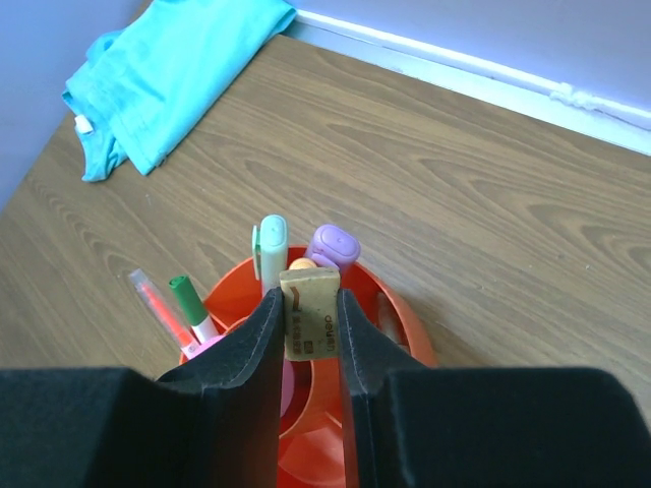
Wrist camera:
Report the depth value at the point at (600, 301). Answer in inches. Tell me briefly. The camera sees the point at (600, 301) at a depth of 9.8 in.
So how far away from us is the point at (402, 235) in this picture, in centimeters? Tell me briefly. The point at (402, 235) has a depth from the camera of 31.4 cm.
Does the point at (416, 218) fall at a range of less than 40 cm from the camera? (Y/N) Y
